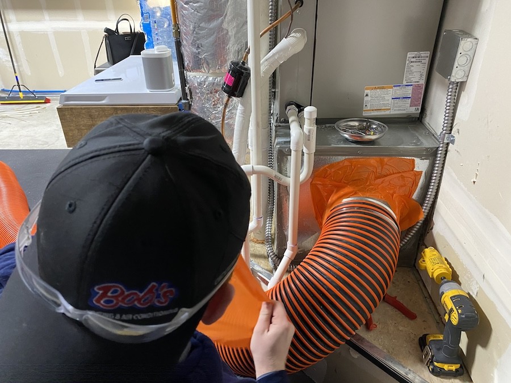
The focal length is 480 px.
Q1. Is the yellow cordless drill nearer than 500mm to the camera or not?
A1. No.

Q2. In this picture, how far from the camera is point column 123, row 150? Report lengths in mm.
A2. About 577mm.

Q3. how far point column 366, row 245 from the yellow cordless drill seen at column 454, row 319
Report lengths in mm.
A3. roughly 214mm

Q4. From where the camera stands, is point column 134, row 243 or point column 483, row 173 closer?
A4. Pretty sure it's point column 134, row 243.

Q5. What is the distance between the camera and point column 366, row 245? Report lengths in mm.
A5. 953mm or so.

